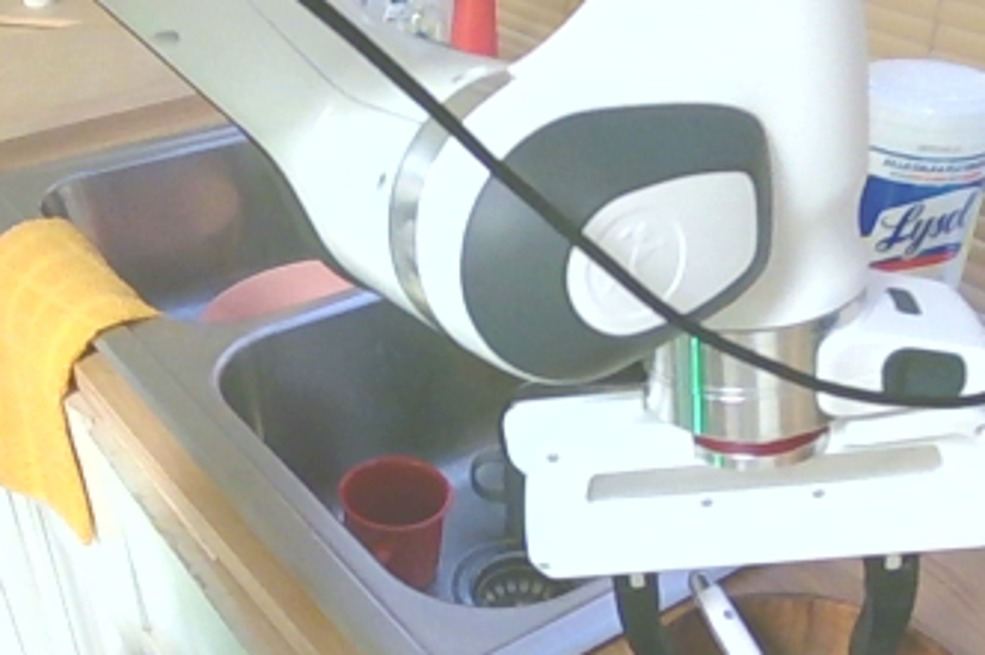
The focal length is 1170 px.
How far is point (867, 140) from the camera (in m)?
0.40
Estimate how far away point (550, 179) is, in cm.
33.3
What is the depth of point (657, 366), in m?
0.44
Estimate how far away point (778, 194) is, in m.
0.38
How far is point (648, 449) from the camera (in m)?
0.47
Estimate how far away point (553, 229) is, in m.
0.34
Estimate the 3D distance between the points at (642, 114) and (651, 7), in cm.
3.8
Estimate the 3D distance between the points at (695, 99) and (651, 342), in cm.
7.4
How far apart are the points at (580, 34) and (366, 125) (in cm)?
8.2
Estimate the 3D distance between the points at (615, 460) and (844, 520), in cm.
9.6
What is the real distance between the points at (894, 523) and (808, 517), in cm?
3.4
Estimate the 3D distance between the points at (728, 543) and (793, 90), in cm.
19.4
